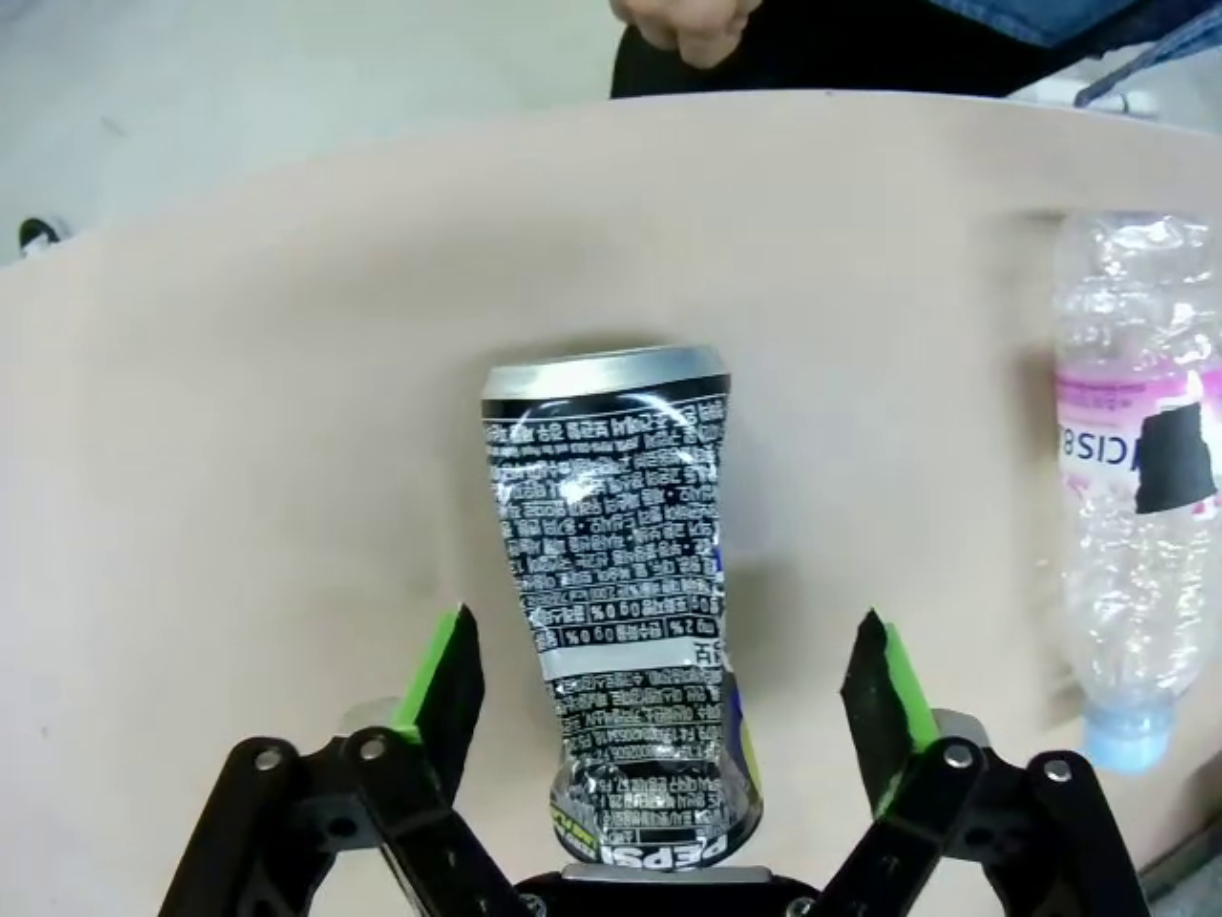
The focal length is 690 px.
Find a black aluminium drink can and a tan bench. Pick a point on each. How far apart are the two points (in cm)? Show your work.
Black aluminium drink can: at (611, 554), depth ≈ 12.3 cm
Tan bench: at (231, 480), depth ≈ 15.7 cm
Difference across the image ≈ 9.7 cm
Depth difference = 15.7 - 12.3 = 3.4 cm
Distance = sqrt(difference across the image^2 + depth difference^2) = sqrt(9.7^2 + 3.4^2) = 10.3 cm
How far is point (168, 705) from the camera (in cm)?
16.4
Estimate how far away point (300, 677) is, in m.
0.166
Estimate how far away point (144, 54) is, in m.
0.771
